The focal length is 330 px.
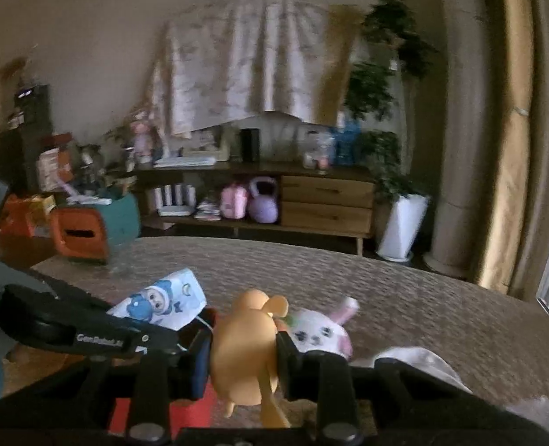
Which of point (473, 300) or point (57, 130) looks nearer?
point (473, 300)

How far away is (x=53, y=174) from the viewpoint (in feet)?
6.959

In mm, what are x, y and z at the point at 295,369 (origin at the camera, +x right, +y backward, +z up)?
(7, -94, -45)

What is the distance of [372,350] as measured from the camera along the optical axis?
0.446 meters

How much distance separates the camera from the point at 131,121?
2.032 metres

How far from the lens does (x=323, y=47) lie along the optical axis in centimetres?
170.1

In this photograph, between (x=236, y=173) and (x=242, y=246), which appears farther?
(x=236, y=173)

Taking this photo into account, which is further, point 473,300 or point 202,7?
point 202,7

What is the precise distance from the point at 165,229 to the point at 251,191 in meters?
0.640

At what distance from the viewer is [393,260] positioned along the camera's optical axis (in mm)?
1776

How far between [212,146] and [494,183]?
64.91 inches

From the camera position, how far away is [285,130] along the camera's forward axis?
2.000m

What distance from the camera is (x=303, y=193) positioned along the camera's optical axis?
5.722ft

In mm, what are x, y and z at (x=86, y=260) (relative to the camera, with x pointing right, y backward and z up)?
(-453, -699, -83)

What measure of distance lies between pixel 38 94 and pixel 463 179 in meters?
3.077

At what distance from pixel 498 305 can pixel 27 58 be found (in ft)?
11.222

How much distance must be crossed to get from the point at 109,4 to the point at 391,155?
224.1cm

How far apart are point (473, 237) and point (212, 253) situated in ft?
4.768

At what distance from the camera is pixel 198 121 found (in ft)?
6.382

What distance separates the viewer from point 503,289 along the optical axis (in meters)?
1.377

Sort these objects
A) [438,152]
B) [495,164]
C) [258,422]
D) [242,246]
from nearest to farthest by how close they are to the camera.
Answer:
[258,422] → [242,246] → [495,164] → [438,152]

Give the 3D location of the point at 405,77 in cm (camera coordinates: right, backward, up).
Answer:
(72.1, -157.7, 81.0)

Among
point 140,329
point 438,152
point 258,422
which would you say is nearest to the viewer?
point 140,329
